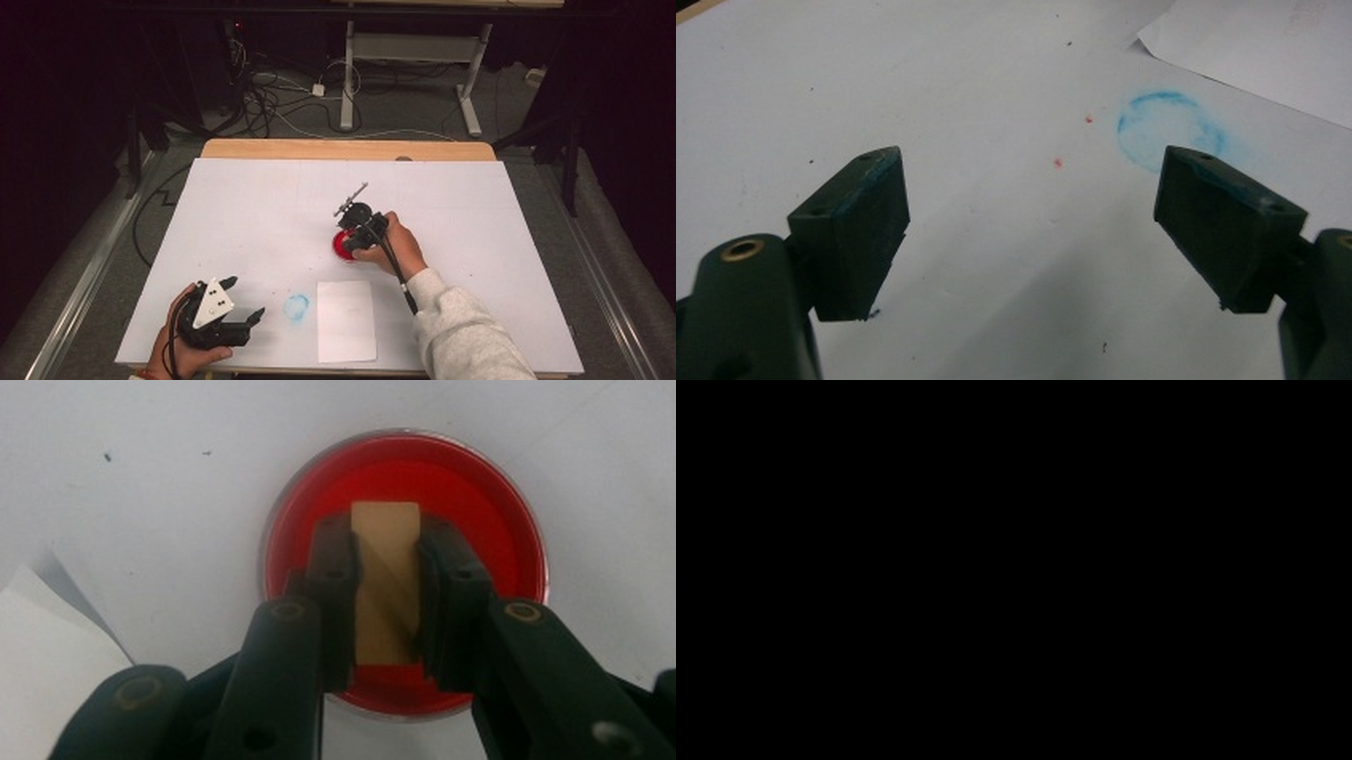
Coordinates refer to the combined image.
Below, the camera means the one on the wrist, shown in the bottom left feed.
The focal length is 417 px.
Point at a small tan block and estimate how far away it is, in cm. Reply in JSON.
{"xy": [384, 581], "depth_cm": 9.3}
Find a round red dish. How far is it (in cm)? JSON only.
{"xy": [487, 509], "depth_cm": 11.7}
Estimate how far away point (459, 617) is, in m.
0.07
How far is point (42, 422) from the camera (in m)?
0.13
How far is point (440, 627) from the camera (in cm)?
7.9
